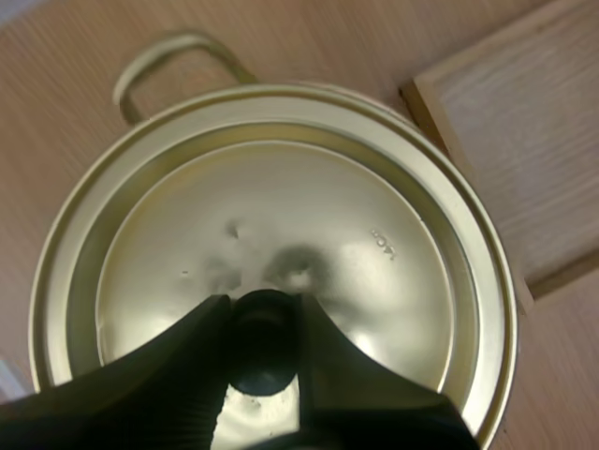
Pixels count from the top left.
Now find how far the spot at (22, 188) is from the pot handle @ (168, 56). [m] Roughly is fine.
0.12 metres
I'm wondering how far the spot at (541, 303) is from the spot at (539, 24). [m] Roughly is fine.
Looks like 0.16 metres.
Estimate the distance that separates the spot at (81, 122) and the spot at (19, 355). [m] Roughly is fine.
Around 0.16 metres.
